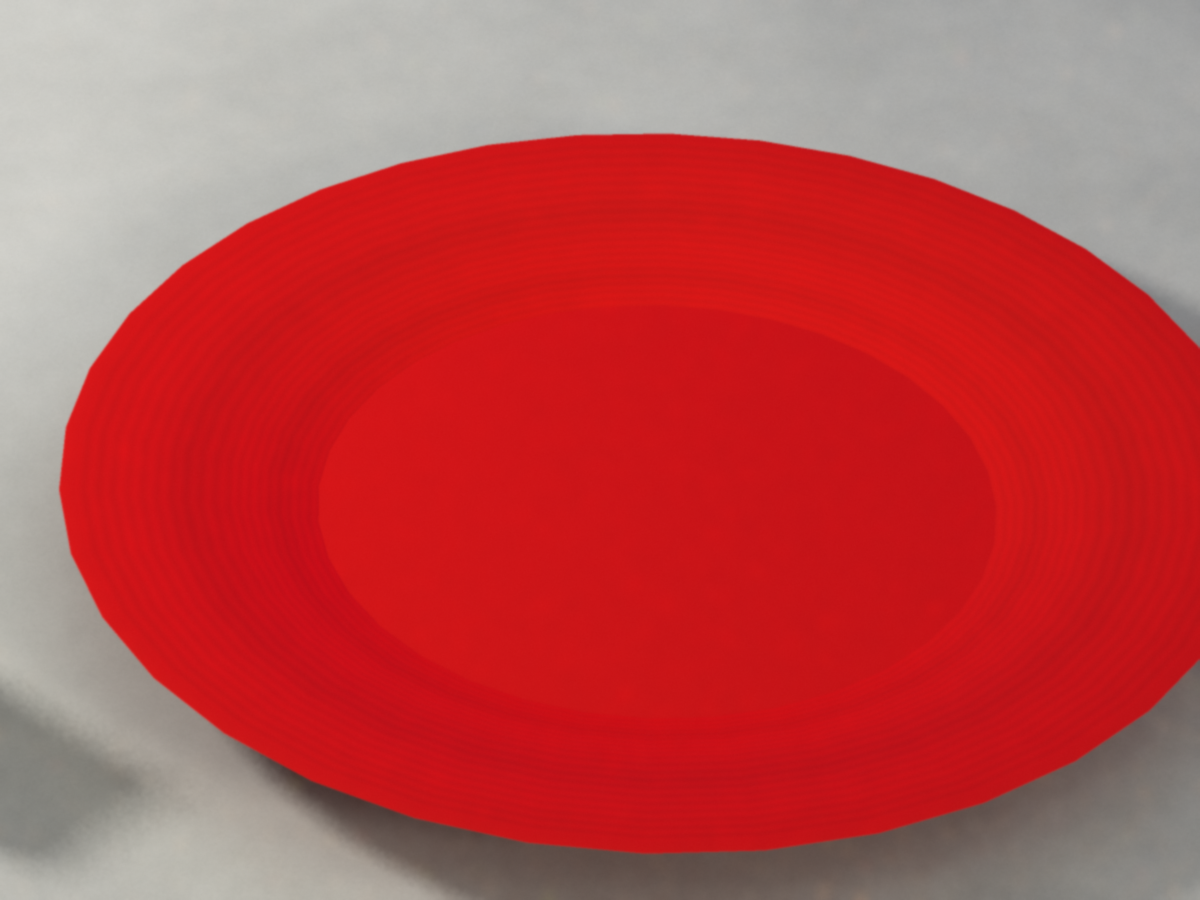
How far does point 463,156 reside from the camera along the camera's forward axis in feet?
2.687

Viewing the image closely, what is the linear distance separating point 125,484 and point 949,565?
0.167m

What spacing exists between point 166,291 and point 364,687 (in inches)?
5.21

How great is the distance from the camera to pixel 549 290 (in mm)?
795

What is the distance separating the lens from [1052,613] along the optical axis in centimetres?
70.0

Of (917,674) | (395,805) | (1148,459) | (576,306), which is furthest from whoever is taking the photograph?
(576,306)

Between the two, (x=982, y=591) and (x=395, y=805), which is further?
(x=982, y=591)

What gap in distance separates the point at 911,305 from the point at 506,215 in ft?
0.309

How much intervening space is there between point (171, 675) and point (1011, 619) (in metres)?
0.164

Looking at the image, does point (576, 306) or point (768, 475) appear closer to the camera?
point (768, 475)

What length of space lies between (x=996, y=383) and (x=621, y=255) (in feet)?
0.304

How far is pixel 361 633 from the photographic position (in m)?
0.699

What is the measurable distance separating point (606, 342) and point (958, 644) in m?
0.125

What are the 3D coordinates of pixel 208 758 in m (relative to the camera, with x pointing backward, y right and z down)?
(-0.678, -0.074, 0.058)

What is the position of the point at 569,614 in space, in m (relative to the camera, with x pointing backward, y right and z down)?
(-0.708, -0.006, 0.032)

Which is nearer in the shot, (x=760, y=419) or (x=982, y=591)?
(x=982, y=591)

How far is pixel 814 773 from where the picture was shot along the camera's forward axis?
65.8 centimetres

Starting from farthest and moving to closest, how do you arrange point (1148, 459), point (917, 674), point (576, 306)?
point (576, 306) → point (1148, 459) → point (917, 674)

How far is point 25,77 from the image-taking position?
0.877 metres

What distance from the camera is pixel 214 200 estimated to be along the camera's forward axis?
83.4 centimetres

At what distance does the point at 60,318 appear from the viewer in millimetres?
794

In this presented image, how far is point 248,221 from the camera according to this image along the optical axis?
827 mm

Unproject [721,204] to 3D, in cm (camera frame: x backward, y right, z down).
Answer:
(-81.2, 2.8, -5.6)
